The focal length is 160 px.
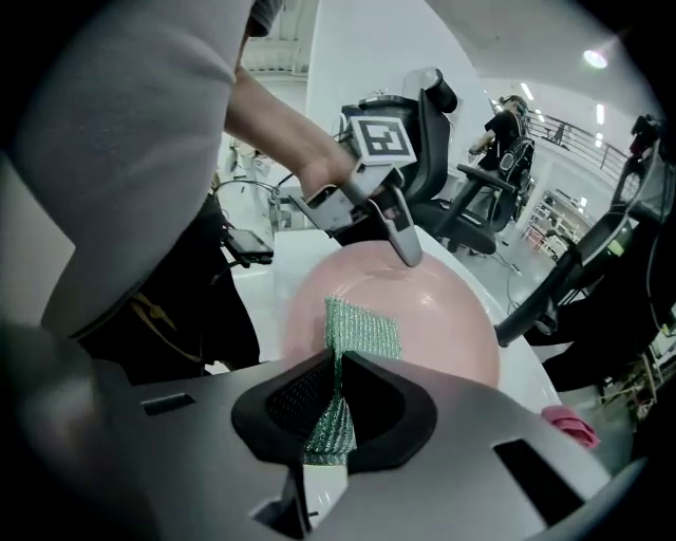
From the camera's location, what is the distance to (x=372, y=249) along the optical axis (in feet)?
0.649

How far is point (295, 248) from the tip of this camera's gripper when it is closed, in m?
0.245

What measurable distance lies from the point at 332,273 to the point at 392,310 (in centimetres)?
9.1

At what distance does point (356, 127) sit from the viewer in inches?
5.41

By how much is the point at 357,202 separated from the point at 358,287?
3.98 inches

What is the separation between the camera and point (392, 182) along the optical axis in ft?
0.514

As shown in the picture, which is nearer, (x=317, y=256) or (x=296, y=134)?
(x=296, y=134)

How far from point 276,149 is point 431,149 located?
0.791 metres

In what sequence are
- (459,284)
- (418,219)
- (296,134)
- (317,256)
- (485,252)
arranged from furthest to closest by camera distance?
(418,219), (485,252), (317,256), (459,284), (296,134)

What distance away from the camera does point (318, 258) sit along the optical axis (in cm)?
30.2

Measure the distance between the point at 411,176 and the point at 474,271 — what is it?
1.011 meters

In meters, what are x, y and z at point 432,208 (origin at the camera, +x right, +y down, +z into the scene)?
(0.457, -0.314, 0.701)

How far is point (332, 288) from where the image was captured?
18.6 cm

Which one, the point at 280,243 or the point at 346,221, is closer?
the point at 346,221

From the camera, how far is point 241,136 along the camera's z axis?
0.143 meters

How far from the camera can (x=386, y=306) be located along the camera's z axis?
19.7 centimetres

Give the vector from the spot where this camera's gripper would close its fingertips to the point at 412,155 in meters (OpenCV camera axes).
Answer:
(0.087, -0.182, 0.039)

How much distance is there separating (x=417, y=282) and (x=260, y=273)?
1391 millimetres

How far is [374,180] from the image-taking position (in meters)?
0.146

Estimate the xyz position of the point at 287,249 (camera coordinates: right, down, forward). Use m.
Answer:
(-0.106, -0.044, 0.309)

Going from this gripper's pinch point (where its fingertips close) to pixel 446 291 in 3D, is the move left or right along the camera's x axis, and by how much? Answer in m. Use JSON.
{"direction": "right", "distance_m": 0.155}

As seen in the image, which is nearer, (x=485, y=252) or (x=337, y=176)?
(x=337, y=176)

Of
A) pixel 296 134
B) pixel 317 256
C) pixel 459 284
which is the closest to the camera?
pixel 296 134

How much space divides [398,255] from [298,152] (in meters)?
0.172

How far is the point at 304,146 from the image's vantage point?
14.7 centimetres

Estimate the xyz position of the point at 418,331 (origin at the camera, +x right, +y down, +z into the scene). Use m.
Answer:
(0.099, 0.076, 0.185)
